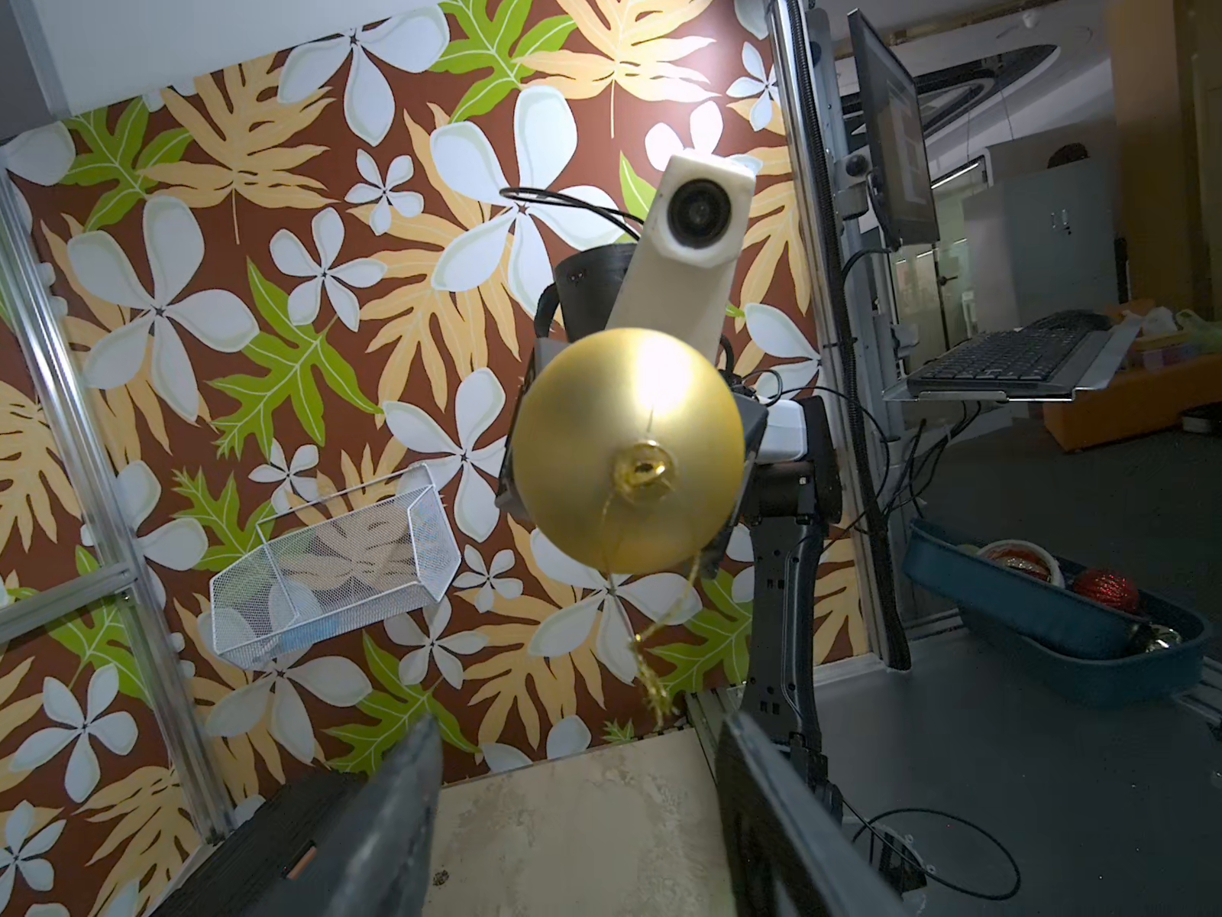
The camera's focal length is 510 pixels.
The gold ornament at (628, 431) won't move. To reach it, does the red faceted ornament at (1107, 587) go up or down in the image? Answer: up
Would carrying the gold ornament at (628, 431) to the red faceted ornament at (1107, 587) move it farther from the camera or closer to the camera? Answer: farther
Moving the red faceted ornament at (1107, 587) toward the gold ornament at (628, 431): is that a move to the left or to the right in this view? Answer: left
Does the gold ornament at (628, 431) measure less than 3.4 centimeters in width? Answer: nope
